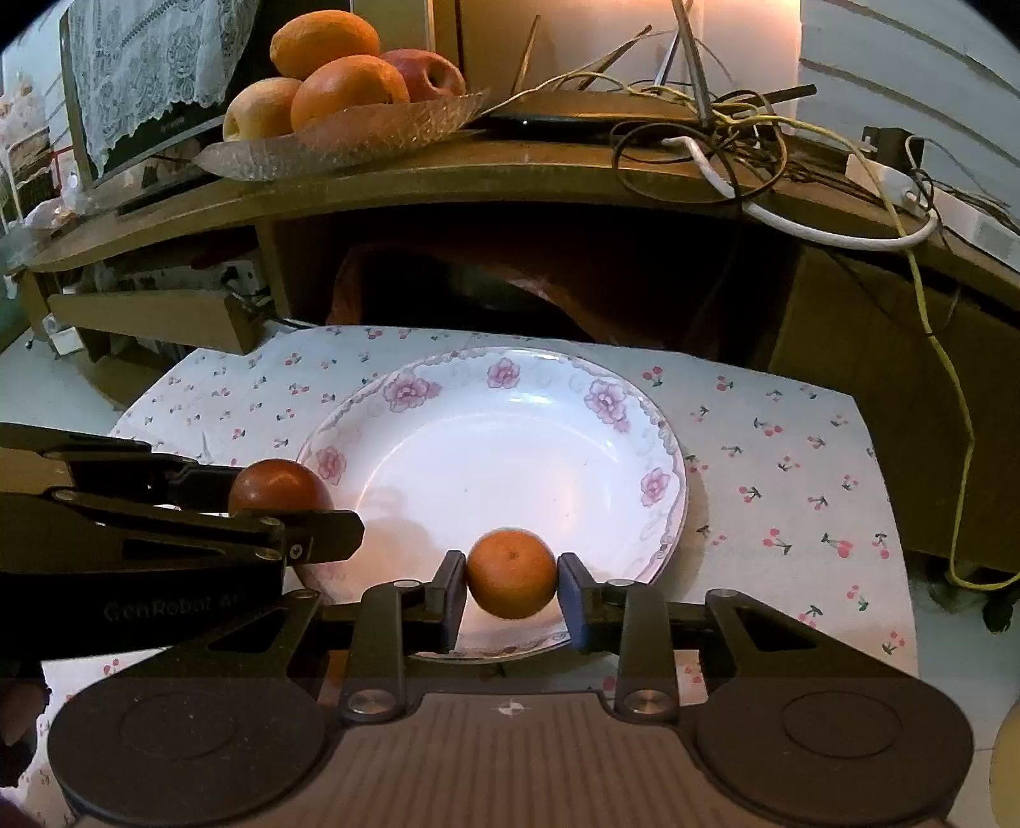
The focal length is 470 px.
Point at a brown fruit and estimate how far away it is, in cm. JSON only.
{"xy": [511, 571], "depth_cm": 13.2}
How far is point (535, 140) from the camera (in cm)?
32.0
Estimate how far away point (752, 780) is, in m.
0.038
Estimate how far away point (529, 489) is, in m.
0.234
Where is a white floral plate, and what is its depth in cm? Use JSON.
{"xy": [458, 446], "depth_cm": 25.6}
